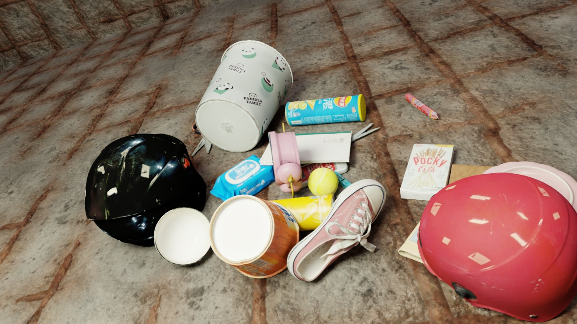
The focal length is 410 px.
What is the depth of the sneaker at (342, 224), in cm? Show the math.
Opposite edges: (382, 186), (301, 280)
Real size across the line of sight: about 22.2 cm
Size in pixels = sqrt((382 - 301)^2 + (280 - 186)^2) = 124 px
Depth = focal length * real size / size in pixels = 410 * 22.2 / 124 = 73.4 cm
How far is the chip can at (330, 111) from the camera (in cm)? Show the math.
Opposite edges: (284, 112), (365, 107)
Real size across the line of sight: about 22.1 cm
Size in pixels = sqrt((365 - 284)^2 + (112 - 107)^2) = 81 px
Depth = focal length * real size / size in pixels = 410 * 22.1 / 81 = 111.9 cm
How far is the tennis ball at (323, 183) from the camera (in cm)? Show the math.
Opposite edges: (307, 181), (338, 181)
Real size across the line of sight: about 6.6 cm
Size in pixels = 338 - 307 = 31 px
Depth = focal length * real size / size in pixels = 410 * 6.6 / 31 = 87.3 cm
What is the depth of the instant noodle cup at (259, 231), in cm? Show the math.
Opposite edges: (209, 235), (299, 235)
Real size across the line of sight: about 16.2 cm
Size in pixels = 299 - 209 = 90 px
Depth = focal length * real size / size in pixels = 410 * 16.2 / 90 = 73.8 cm
